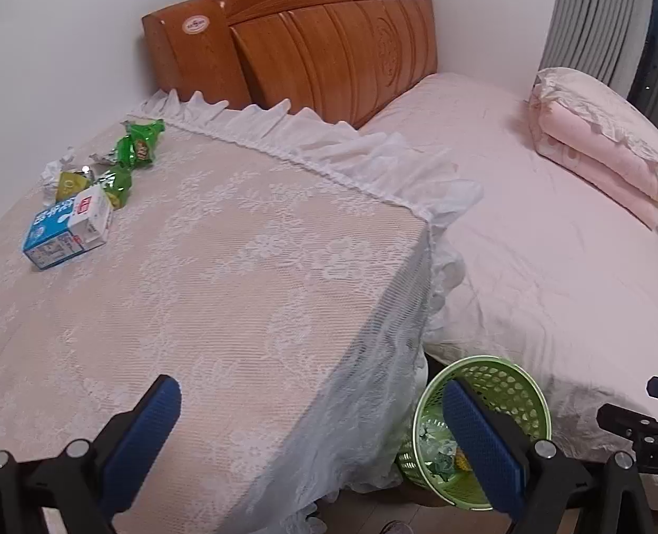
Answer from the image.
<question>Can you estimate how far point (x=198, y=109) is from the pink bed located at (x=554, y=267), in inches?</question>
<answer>The distance separating the pink bed located at (x=554, y=267) and point (x=198, y=109) is roughly 32.7 inches.</answer>
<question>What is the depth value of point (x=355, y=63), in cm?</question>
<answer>The estimated depth of point (x=355, y=63) from the camera is 80.8 centimeters.</answer>
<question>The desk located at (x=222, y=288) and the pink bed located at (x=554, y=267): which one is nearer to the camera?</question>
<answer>Out of the desk located at (x=222, y=288) and the pink bed located at (x=554, y=267), closest to the camera is the desk.</answer>
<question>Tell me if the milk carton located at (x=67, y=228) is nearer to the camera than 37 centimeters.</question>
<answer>Yes.</answer>
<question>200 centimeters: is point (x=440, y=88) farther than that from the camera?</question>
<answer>No.</answer>
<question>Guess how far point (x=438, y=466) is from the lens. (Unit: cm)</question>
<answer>The z-distance from the camera to point (x=438, y=466) is 60.0 centimeters.</answer>
